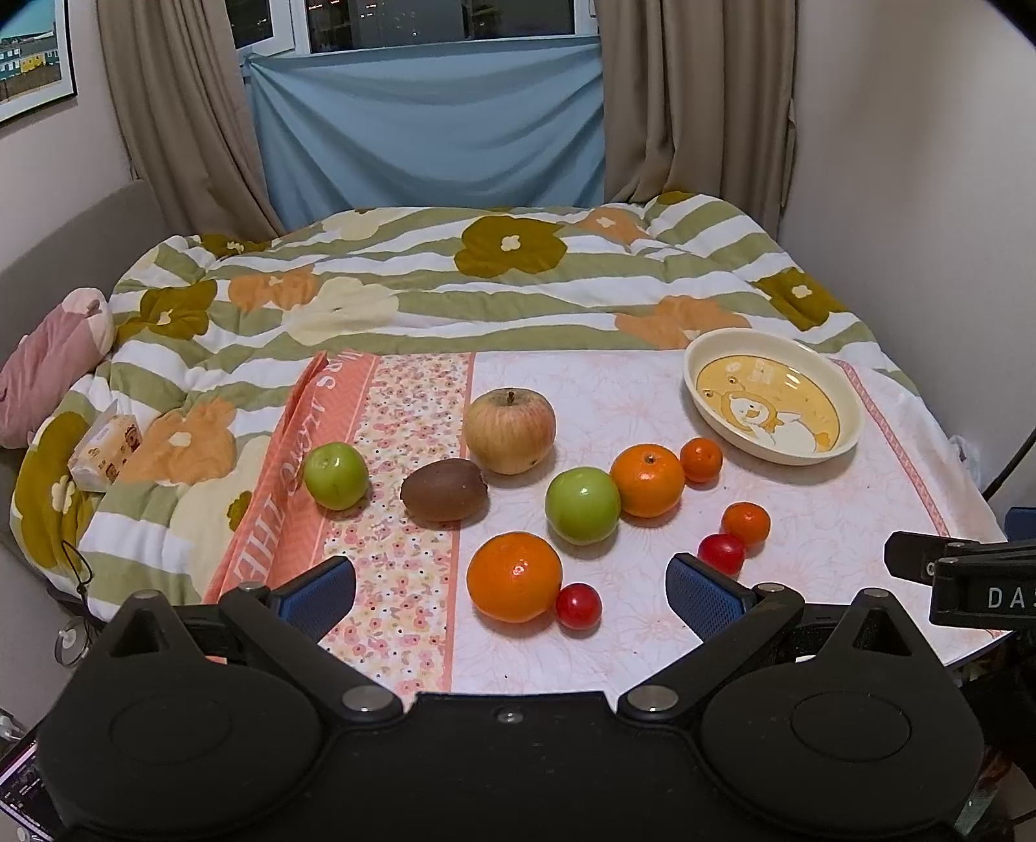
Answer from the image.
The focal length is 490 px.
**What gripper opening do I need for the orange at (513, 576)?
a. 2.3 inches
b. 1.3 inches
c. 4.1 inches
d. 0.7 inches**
a.

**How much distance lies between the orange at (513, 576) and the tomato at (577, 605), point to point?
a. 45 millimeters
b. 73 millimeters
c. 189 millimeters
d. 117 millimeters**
a.

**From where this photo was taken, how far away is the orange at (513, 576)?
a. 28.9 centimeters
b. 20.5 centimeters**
a.

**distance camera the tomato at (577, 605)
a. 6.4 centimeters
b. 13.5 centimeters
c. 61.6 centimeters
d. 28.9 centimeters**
d.

